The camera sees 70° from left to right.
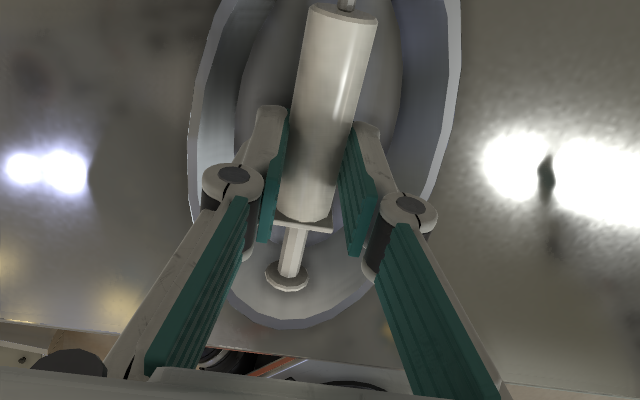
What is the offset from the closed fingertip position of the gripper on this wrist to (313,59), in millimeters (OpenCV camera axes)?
(0, -32, -20)

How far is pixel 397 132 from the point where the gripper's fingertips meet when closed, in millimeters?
50

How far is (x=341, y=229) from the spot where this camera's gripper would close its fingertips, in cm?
6.9

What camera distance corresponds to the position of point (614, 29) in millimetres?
184

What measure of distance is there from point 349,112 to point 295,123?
0.066 ft

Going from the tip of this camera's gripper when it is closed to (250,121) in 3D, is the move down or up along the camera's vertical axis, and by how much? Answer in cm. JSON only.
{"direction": "up", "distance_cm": 2.0}

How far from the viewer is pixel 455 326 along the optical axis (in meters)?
0.09

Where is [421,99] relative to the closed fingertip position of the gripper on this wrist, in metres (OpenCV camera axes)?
(0.042, -0.025, 0.008)

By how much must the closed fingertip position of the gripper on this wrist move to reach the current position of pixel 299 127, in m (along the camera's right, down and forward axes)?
(-0.005, -0.012, -0.007)

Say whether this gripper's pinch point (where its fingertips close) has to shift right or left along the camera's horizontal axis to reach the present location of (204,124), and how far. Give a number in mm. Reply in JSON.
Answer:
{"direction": "left", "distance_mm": 41}

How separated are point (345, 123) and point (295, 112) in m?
0.02

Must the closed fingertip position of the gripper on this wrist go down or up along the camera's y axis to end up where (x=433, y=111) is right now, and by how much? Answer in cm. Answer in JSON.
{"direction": "up", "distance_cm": 1.9}

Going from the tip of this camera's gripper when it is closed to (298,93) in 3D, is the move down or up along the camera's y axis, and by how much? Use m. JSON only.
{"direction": "up", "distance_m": 0.023}

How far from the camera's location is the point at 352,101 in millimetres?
161

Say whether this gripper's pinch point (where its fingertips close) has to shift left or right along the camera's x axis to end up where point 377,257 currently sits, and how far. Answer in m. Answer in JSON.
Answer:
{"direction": "right", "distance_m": 0.019}

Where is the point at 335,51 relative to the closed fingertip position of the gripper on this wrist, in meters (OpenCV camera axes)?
(0.007, -0.034, -0.024)

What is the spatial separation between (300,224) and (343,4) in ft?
0.27

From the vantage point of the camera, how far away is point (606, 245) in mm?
243

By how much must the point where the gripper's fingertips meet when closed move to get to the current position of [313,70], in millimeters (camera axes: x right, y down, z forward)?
(0, -29, -19)

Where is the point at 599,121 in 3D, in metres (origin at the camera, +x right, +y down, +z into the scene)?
(0.127, -0.036, 0.205)
